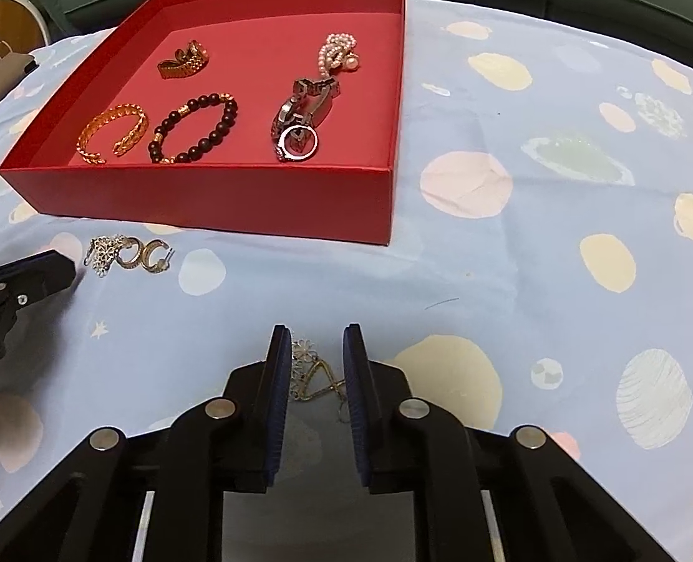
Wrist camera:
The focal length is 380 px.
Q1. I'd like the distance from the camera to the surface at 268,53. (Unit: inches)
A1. 10.0 inches

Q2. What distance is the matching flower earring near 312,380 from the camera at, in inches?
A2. 5.8 inches

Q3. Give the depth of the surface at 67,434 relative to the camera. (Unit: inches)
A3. 5.4 inches

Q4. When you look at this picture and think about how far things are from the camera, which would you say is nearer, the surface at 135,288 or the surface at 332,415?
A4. The surface at 332,415

